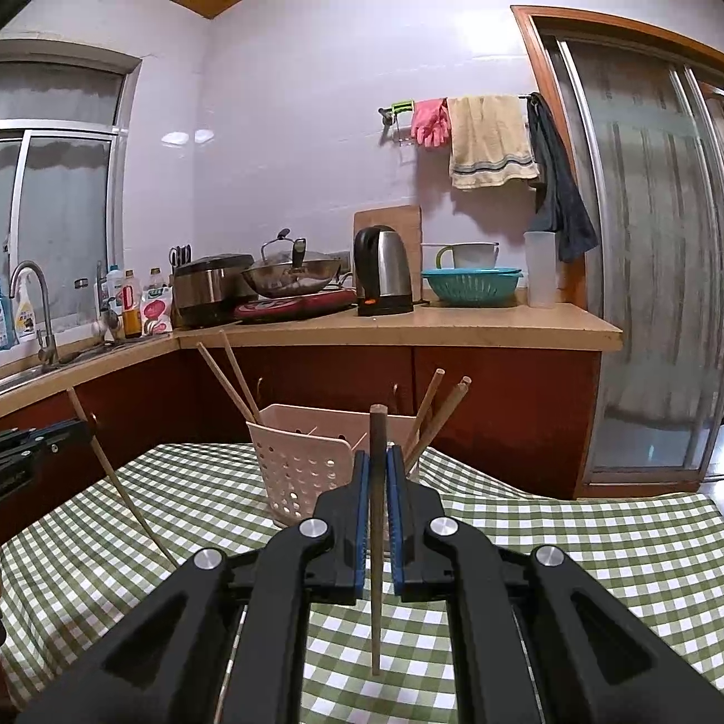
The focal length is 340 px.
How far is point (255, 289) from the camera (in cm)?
100.9
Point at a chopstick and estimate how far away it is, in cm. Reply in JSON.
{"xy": [211, 363], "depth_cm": 33.2}
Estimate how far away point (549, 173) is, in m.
0.832
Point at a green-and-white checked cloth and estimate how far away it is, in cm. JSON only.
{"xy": [645, 546], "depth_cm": 26.6}
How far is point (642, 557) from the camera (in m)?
0.252
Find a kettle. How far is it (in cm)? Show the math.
Position in the image: (381, 275)
Endpoints: (354, 273), (408, 266)
Apparent size = √((408 - 354)² + (273 - 266)²) = 54 px
True size ≈ 14.1 cm
Distance = focal length × true size / apparent size = 340 × 14.1 / 54 = 88.8 cm
